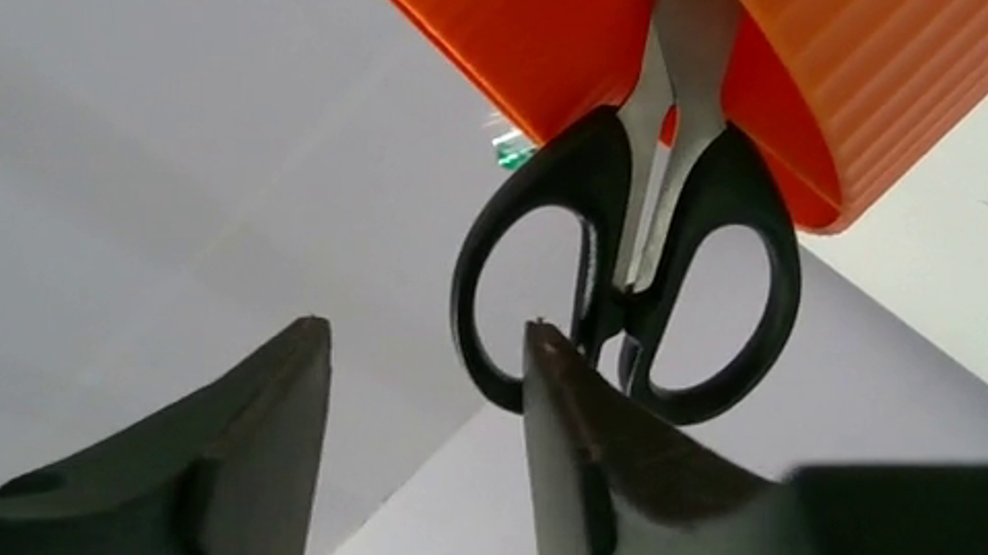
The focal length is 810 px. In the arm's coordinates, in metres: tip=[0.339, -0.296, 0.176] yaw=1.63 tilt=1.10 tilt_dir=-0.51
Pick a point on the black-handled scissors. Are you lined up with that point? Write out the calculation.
Black-handled scissors: pixel (595, 174)
Spot straight below the gripper: (458, 304)
Offset right in the image: about -0.002 m
Offset up in the image: about 0.010 m
Image right, in the arm's axes = (cos(yaw), sin(yaw)) = (cos(1.63), sin(1.63)) = (-0.059, 0.998)
Image up, in the arm's axes = (-sin(yaw), cos(yaw)) = (-0.998, -0.059)
Move = offset right * image right + offset up * image up = -0.002 * (-0.059, 0.998) + 0.010 * (-0.998, -0.059) = (-0.010, -0.003) m
Goal = tip + move = (0.339, -0.296) + (-0.010, -0.003) = (0.329, -0.299) m
Distance to move = sqrt((-0.010)^2 + (-0.003)^2) = 0.010 m
Lined up (within 0.02 m)? 0.010 < 0.02, so yes
